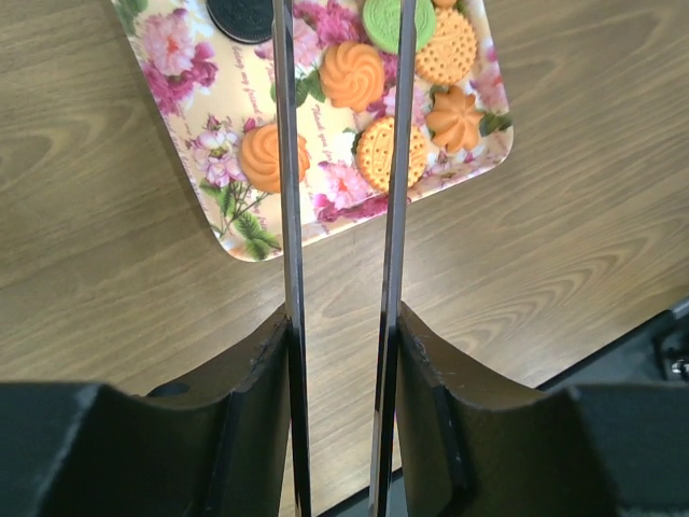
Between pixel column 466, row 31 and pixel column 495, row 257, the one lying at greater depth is pixel column 495, row 257.
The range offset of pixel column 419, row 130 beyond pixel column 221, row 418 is 8.3 inches.
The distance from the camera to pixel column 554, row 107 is 12.7 inches.
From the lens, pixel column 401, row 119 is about 4.9 inches away.
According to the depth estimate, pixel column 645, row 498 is 1.1 inches from the camera.
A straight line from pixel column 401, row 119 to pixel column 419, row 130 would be 6.3 inches long.
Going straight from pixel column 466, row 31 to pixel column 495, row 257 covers 6.3 inches.
